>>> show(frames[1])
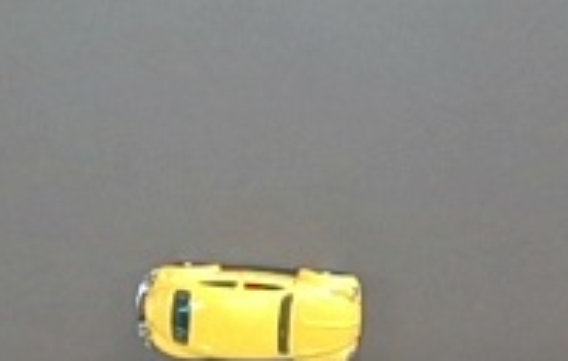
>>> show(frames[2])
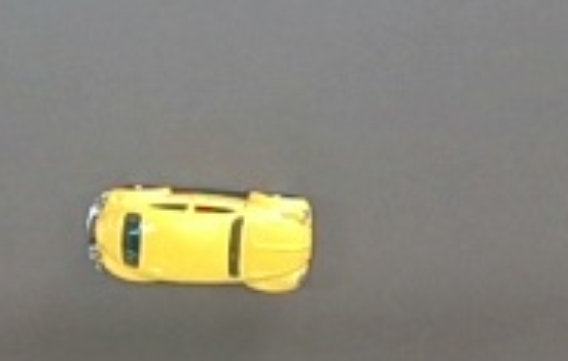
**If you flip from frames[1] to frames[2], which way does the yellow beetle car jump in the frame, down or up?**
up

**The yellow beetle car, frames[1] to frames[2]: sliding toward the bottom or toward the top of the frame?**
toward the top

